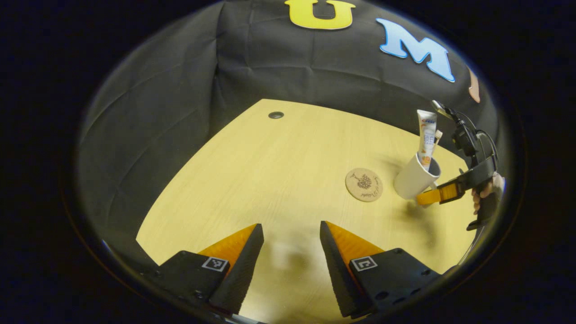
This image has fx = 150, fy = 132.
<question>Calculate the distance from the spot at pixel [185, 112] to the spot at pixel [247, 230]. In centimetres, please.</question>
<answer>Roughly 75.7 cm.</answer>
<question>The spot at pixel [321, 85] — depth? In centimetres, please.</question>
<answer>Maybe 54.1 cm.</answer>
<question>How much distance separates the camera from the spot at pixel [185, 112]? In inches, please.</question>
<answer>Its depth is about 22.0 in.</answer>
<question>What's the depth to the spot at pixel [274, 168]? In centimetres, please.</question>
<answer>The spot at pixel [274, 168] sits about 33.7 cm away.</answer>
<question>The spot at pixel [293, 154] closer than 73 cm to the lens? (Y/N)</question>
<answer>Y</answer>
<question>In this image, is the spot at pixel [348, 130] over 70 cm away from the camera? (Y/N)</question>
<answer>N</answer>
